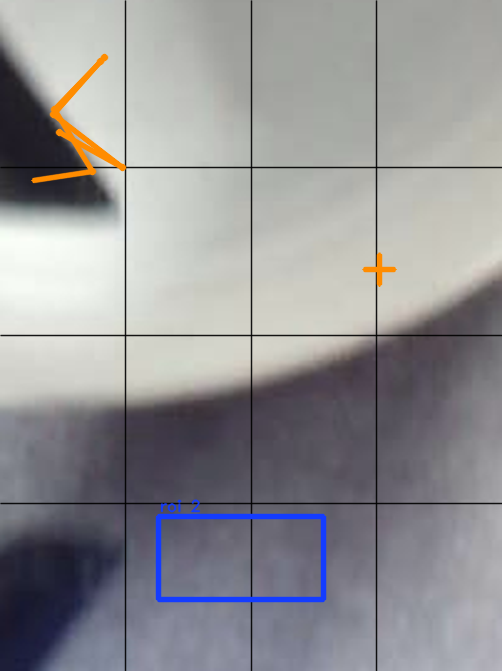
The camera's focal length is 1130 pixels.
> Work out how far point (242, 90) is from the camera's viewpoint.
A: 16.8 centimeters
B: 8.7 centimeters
A: 16.8 centimeters
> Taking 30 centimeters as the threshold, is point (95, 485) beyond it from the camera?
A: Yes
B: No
B: No
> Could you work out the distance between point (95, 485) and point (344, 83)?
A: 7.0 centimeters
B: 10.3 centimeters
A: 7.0 centimeters
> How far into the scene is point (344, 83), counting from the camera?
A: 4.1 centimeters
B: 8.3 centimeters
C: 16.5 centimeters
C: 16.5 centimeters
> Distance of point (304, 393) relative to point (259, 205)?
2.9 centimeters
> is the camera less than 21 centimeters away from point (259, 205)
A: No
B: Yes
B: Yes
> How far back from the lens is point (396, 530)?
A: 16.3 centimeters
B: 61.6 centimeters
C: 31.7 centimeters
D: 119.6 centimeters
A: 16.3 centimeters
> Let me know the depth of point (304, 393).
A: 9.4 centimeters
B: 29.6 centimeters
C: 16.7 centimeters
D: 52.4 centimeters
C: 16.7 centimeters
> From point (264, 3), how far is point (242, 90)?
1.3 centimeters
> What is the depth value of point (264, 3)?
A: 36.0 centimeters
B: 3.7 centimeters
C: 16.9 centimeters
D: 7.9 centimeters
C: 16.9 centimeters
